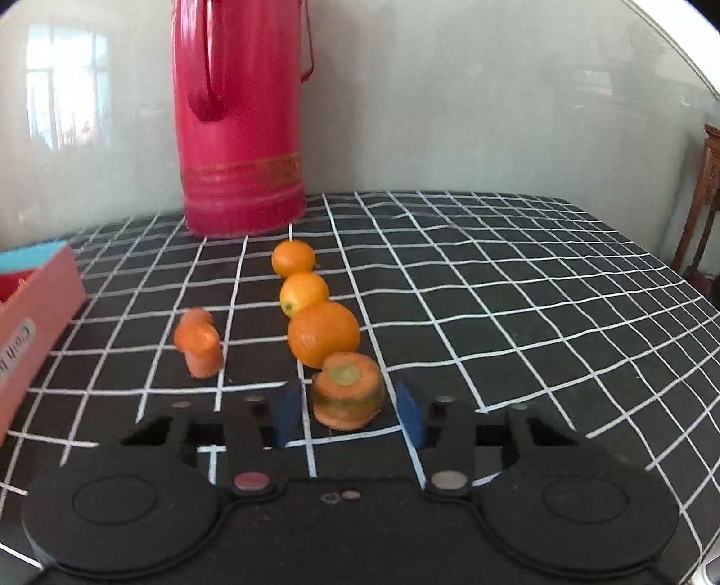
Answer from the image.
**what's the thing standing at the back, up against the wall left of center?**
It's a tall red thermos with a handle.

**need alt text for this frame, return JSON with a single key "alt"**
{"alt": "Orange fruits and carrot pieces on a black surface with white grid lines, with a red thermos behind them and a black gripper in the foreground"}

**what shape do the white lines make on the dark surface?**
a grid of squares

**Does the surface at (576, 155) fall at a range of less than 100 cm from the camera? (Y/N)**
Y.

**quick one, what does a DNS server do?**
It translates domain names into IP addresses so computers can find each other.

